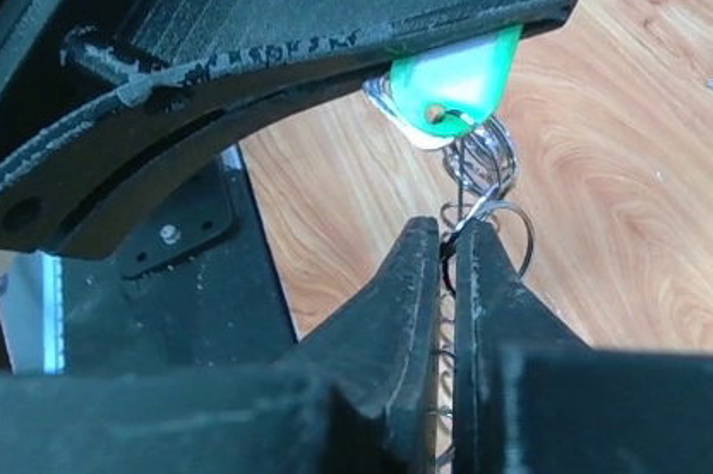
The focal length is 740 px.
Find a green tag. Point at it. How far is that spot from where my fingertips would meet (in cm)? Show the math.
Where the fingertips would meet: pixel (419, 240), depth ≈ 14.9 cm
Green tag: pixel (448, 82), depth ≈ 13.9 cm
Ahead = object depth − fingertip depth = 13.9 − 14.9 = -1.0 cm
Right of the fingertips ≈ 0.6 cm
Down from the fingertips ≈ -3.1 cm
Straight-line distance = √(ahead² + right² + down²) = √((-1.0)² + 0.6² + (-3.1)²) = 3.3 cm
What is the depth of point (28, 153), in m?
0.12
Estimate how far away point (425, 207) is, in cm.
39.7
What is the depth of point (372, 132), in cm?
44.4
